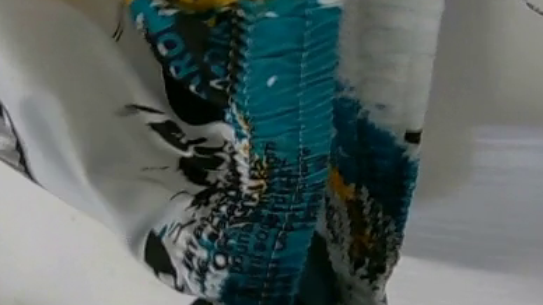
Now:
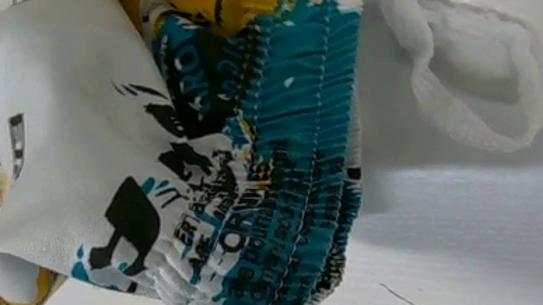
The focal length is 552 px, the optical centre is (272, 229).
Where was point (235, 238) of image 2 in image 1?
moved
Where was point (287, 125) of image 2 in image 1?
moved
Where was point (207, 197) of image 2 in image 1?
moved
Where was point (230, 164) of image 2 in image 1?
moved
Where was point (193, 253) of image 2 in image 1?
moved
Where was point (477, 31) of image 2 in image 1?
out of view
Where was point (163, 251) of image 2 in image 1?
moved
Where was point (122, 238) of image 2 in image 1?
moved
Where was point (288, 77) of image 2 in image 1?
moved
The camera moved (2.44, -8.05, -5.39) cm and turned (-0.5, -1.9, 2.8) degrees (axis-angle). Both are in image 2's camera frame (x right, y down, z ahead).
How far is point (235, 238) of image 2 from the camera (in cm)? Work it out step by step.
Same point in image 1: it moved, so can't triangulate
Depth by eye ≈ 11.0 cm
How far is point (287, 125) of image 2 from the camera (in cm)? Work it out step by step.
Same point in image 1: it moved, so can't triangulate
Depth by eye ≈ 11.4 cm
